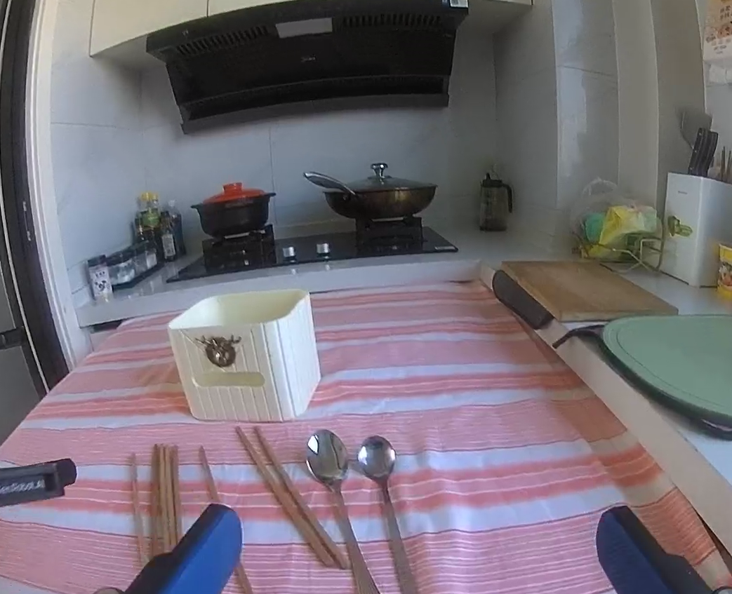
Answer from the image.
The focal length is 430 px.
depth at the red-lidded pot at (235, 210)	115.6 centimetres
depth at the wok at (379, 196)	109.8 centimetres
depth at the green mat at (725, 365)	37.6 centimetres
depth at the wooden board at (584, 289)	65.1 centimetres
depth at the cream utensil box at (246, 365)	46.9 centimetres
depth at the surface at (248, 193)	118.2 centimetres
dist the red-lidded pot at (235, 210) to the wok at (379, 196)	39.9 centimetres
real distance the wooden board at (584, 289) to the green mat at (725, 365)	29.4 centimetres
